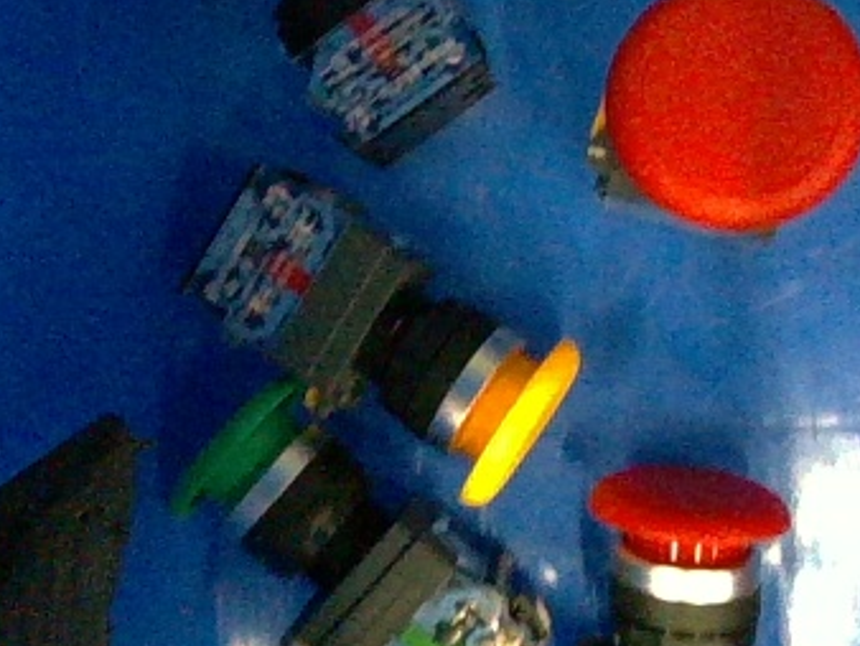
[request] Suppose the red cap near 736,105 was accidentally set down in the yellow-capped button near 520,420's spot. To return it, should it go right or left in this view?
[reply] right
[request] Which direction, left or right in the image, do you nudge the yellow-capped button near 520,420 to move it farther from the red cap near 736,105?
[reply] left
